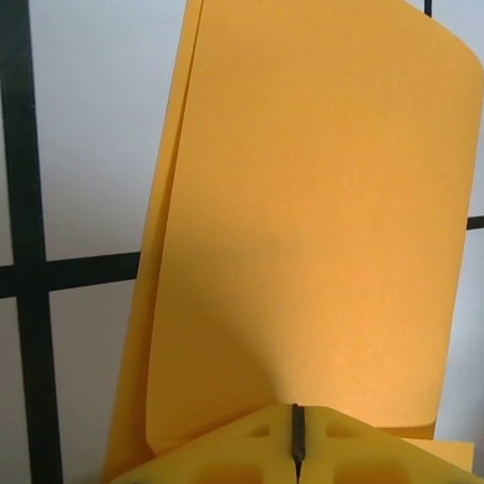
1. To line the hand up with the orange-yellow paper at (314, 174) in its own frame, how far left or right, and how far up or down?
Right by 0.3 cm, up by 4.2 cm.
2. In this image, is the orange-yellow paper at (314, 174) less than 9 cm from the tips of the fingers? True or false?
True.
